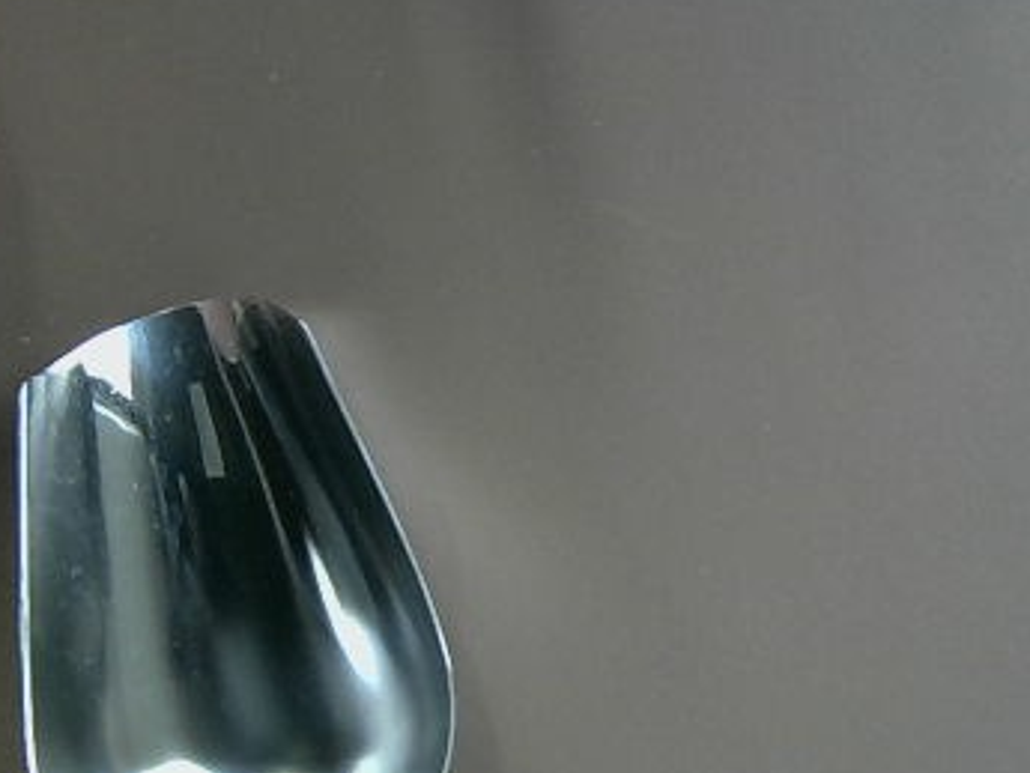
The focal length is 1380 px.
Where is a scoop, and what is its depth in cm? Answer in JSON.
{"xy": [240, 702], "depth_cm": 32.3}
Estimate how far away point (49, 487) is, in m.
0.322
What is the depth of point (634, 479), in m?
0.346
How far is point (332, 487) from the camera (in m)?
0.321
